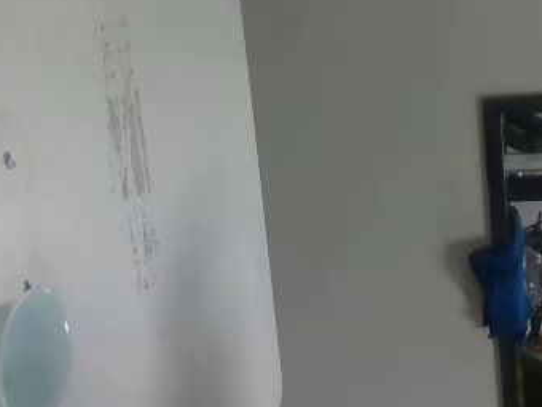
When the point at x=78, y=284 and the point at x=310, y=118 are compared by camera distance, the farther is the point at x=310, y=118.
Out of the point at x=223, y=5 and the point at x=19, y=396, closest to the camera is the point at x=19, y=396.
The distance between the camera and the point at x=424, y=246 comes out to 0.92 m.
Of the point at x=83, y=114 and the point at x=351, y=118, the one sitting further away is the point at x=351, y=118.
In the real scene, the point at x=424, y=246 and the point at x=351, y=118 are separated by 0.14 m, point to point.
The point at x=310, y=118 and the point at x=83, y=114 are 0.39 m apart.
